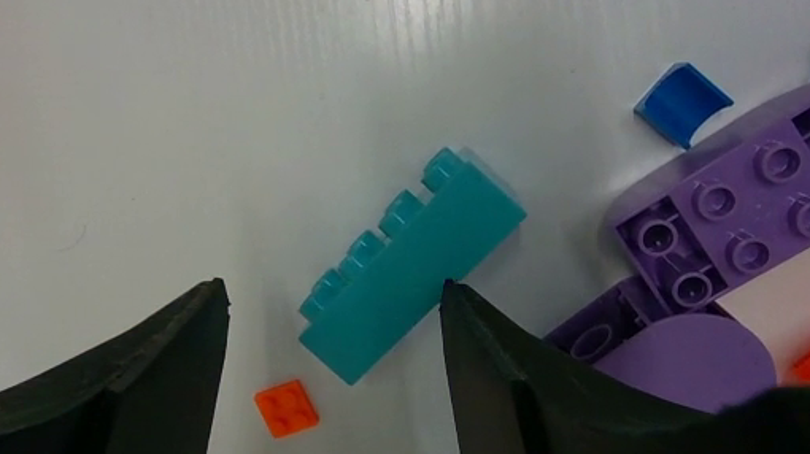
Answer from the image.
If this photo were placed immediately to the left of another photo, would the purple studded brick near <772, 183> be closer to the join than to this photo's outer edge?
yes

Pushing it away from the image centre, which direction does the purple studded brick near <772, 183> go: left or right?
right

